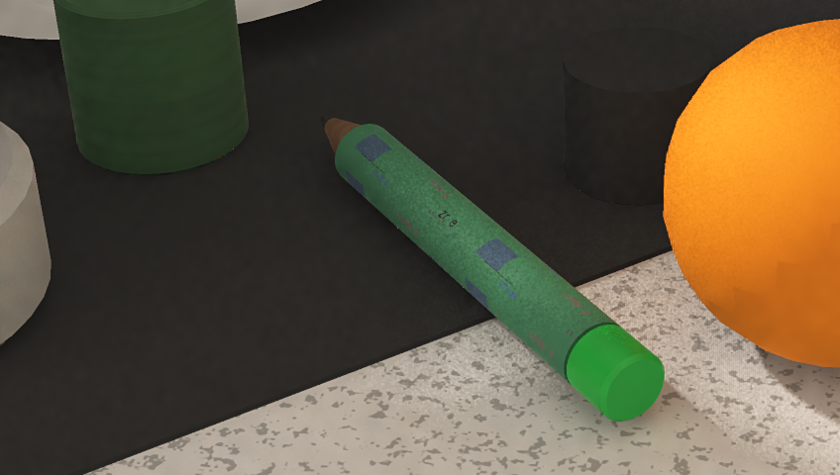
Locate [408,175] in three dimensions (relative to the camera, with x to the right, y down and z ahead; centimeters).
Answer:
(-0.3, -1.5, 45.0)

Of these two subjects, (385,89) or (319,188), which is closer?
(319,188)

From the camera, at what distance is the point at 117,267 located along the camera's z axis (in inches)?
17.76

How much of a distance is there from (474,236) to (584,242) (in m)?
0.04

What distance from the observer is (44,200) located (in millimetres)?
480

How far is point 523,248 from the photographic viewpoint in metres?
0.42

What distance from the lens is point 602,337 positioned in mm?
388

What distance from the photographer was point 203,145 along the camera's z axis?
19.19 inches

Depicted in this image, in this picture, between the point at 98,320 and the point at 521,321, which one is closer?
the point at 521,321

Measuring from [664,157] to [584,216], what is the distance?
24mm

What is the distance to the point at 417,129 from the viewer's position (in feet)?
1.65

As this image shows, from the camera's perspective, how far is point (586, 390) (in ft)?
1.27

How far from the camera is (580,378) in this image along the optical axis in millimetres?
388

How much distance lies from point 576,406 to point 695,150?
0.06 meters

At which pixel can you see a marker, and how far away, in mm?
[499,272], 414 mm

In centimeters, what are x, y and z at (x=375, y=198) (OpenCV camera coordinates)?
(-1.1, -1.0, 45.6)

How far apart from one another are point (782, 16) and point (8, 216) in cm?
24.9

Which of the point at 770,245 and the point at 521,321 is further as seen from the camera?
the point at 521,321
